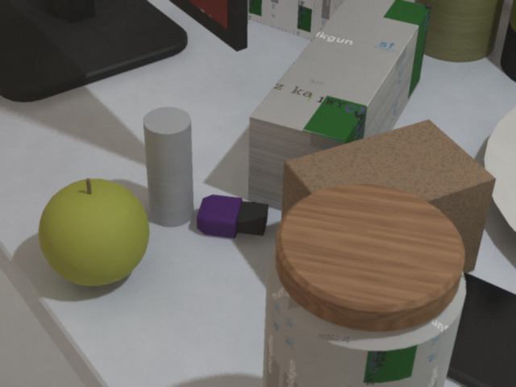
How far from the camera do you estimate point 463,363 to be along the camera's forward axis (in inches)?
19.64

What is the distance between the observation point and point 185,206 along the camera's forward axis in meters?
0.59

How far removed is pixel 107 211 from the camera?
1.697 feet

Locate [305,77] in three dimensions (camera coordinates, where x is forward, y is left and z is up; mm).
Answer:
(608, -32, 78)

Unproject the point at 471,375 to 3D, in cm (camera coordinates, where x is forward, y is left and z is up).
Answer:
(49.2, -11.6, -9.9)

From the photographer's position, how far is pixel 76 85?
0.72 meters

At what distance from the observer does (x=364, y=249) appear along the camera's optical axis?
36.2cm

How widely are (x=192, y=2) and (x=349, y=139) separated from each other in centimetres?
13.0

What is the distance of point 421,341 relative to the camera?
0.35 m

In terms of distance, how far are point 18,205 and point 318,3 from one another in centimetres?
31.2

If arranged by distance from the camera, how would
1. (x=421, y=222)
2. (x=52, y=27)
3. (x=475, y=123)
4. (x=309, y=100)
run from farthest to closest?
(x=52, y=27) > (x=475, y=123) > (x=309, y=100) > (x=421, y=222)

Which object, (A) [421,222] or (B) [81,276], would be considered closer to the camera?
(A) [421,222]

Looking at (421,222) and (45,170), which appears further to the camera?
(45,170)

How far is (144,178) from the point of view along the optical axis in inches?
24.91

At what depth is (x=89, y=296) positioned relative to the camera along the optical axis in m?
0.54

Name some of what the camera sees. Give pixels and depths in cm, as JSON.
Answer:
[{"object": "jar", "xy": [363, 291], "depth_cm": 34.4}, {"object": "box", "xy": [338, 89], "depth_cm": 59.8}]

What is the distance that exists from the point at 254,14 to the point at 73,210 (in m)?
0.35

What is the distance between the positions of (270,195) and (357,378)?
25.8cm
